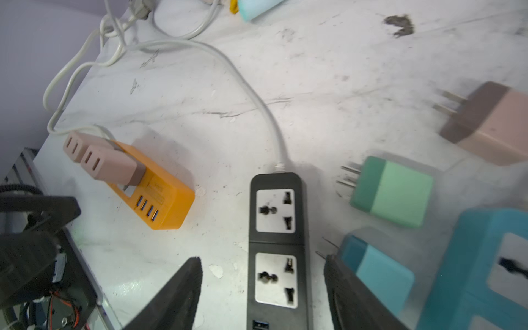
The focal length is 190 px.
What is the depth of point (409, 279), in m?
0.125
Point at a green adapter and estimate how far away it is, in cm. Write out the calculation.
Pixel: (393, 189)
Edges: (374, 215), (393, 162)
Size in the image = √((393 - 374)² + (215 - 162)²) = 56 px
Real size ≈ 4.0 cm
Depth = focal length · real size / size in the image = 190 · 4.0 / 56 = 13.6 cm
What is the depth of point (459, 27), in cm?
17.5
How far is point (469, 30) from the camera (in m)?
0.171
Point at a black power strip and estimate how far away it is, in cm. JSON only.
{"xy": [279, 292], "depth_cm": 14.5}
